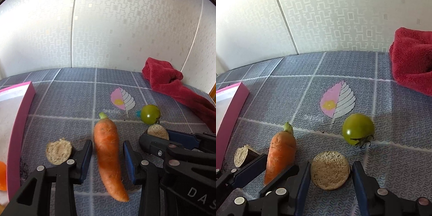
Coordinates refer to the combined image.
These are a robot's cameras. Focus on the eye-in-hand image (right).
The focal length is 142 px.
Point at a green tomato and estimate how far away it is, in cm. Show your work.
Pixel: (358, 131)
Edges: (351, 145), (364, 114)
Size in pixels = sqrt((364 - 351)^2 + (145 - 114)^2) = 34 px
Physical size: about 3.3 cm
Depth = focal length * physical size / size in pixels = 142 * 3.3 / 34 = 13.8 cm
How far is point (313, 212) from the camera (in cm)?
12.4
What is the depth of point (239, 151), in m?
0.15
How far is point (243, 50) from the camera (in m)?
0.29
